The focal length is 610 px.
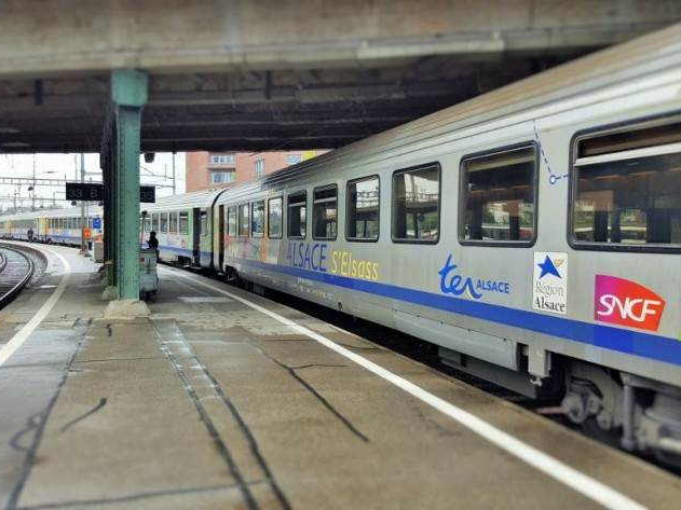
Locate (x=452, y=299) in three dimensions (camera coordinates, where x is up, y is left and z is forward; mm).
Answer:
(-494, -1247, 6847)

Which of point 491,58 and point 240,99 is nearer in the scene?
point 491,58

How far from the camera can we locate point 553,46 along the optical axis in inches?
363

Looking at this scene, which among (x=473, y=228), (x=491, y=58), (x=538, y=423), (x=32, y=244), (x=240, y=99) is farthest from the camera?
(x=32, y=244)

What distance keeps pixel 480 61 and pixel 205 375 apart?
6697 mm

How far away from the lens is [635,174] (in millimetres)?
4741

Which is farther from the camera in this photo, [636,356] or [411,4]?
[411,4]

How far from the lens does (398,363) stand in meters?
7.52

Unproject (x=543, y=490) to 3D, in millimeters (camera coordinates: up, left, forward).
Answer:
(-1484, -1277, 3893)

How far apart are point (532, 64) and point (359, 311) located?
5144 millimetres

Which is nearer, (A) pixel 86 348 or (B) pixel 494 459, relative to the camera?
(B) pixel 494 459

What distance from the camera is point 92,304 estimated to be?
12980 mm

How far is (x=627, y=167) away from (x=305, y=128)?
12.0m

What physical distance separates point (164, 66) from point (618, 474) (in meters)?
8.88

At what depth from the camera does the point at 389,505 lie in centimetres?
365

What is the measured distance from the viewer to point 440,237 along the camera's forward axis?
7.11m

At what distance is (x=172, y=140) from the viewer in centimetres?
1830

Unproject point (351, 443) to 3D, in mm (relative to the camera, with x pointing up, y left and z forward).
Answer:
(-1447, -81, 4684)

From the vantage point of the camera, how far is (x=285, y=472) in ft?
13.4

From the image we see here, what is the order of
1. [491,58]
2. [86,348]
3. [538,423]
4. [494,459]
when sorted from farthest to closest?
[491,58], [86,348], [538,423], [494,459]

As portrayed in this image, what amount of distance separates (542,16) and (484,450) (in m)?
7.08

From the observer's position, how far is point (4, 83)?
37.3ft

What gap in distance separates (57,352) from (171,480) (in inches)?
186
